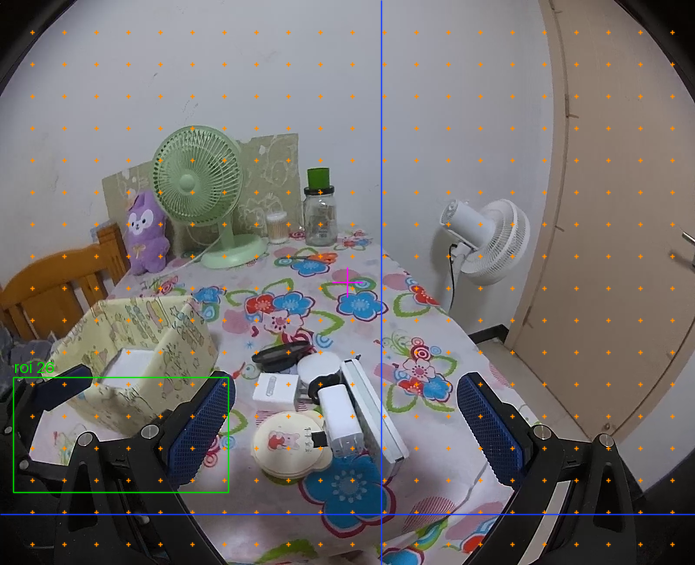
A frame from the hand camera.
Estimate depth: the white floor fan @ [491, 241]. about 68.1 centimetres
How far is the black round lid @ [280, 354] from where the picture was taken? about 28.8 centimetres
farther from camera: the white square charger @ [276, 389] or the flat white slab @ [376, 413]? the white square charger
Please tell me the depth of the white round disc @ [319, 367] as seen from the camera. about 29.4 centimetres
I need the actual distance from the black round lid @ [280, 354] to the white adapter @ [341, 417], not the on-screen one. about 11.0 centimetres
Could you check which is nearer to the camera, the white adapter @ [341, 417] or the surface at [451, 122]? the white adapter @ [341, 417]
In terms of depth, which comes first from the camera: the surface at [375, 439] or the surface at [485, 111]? the surface at [375, 439]
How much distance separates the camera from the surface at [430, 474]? about 19.7 centimetres
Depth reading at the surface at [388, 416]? about 21.3 centimetres
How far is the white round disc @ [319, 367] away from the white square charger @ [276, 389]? about 5.7 centimetres
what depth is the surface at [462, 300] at about 110.0 centimetres
